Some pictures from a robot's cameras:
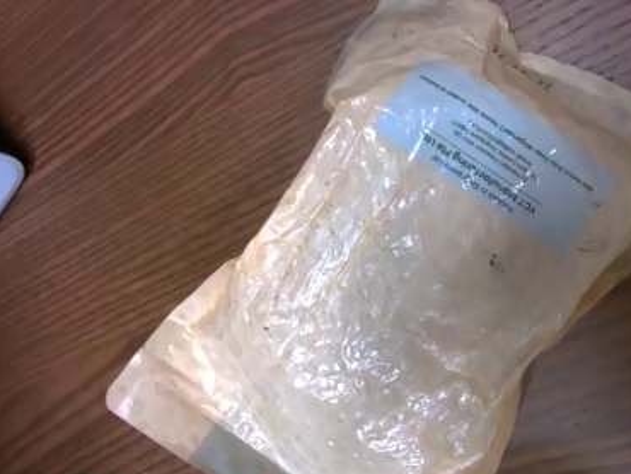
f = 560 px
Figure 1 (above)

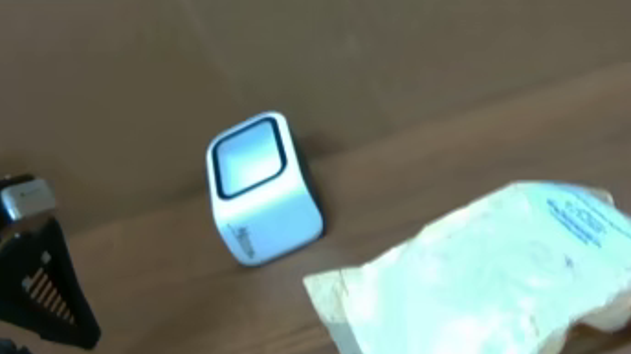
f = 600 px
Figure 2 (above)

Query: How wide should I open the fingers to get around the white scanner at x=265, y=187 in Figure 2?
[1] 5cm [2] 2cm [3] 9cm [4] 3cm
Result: [3] 9cm
